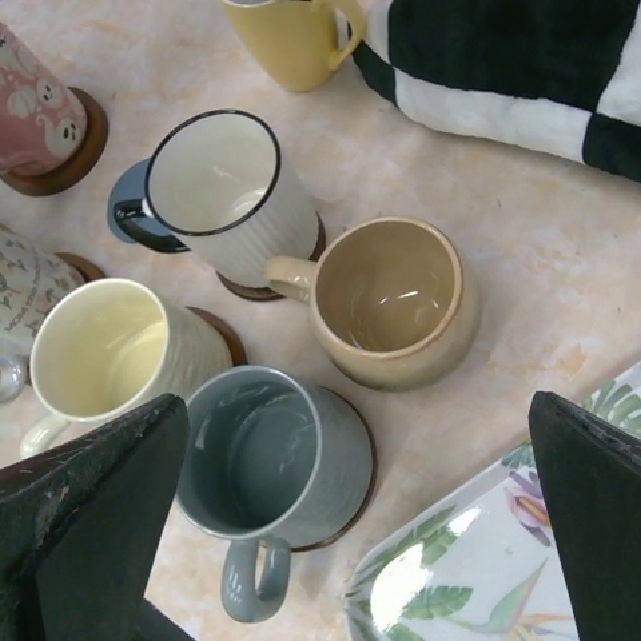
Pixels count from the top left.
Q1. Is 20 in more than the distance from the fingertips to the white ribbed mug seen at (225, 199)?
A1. Yes.

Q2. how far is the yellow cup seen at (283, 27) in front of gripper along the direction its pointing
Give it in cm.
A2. 34.9 cm.

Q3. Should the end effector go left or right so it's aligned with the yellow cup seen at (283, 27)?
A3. Left.

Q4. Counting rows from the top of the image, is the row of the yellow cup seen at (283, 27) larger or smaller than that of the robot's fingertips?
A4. Smaller.

